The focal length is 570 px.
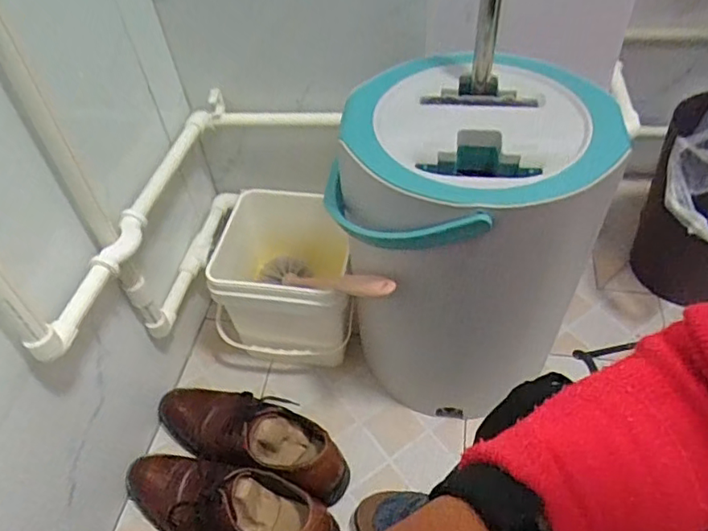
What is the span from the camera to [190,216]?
0.897 m

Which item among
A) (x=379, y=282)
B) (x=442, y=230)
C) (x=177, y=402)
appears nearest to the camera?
(x=442, y=230)

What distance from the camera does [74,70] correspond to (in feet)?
2.221

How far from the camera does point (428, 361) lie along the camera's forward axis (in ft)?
2.461

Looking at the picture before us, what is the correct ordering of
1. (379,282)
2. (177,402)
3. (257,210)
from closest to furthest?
(379,282)
(177,402)
(257,210)

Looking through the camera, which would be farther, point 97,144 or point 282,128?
point 282,128

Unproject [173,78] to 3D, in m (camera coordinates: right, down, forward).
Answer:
(-0.251, -0.260, 0.789)

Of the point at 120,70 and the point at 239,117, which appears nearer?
the point at 120,70

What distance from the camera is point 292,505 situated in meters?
0.702

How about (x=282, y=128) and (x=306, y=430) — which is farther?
(x=282, y=128)

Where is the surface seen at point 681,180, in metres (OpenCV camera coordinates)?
(0.439, -0.114, 0.762)

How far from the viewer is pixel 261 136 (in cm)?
87.2

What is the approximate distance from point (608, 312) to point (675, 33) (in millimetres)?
586

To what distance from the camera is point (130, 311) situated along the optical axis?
2.418 feet

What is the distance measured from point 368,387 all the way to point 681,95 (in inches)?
31.76

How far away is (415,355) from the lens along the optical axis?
2.462ft

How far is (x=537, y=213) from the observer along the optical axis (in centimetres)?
50.9

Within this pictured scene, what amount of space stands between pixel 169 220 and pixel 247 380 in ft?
0.882

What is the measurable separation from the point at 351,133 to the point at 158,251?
15.42 inches

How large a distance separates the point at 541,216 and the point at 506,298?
147 millimetres

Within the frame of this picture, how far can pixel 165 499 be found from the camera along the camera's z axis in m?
0.730

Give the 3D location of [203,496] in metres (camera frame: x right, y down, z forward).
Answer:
(-0.175, 0.267, 0.658)

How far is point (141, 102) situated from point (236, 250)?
277 millimetres
